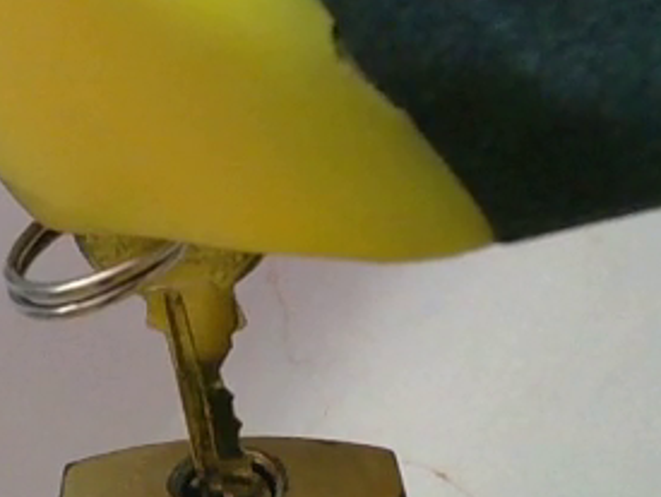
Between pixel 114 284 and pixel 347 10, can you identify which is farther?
pixel 114 284

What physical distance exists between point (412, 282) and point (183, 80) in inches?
8.85

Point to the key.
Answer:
(205, 385)

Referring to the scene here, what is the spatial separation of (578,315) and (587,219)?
0.711 feet

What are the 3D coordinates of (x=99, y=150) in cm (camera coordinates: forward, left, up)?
(5.4, 1.3, 0.6)

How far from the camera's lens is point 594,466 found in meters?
0.233

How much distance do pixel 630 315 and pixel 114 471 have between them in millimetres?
189

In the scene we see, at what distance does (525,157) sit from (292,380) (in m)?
0.219

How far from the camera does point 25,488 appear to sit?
255mm

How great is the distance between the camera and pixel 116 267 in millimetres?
70

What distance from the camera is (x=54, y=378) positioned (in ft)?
0.889

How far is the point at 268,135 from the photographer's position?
0.145 feet

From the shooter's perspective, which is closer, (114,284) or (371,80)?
(371,80)

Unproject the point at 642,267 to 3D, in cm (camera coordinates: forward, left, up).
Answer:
(25.7, -8.1, -0.5)

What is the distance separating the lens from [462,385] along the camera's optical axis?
0.249m

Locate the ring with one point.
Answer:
(82, 272)

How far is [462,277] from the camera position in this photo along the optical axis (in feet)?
0.869

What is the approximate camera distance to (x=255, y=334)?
0.874 ft
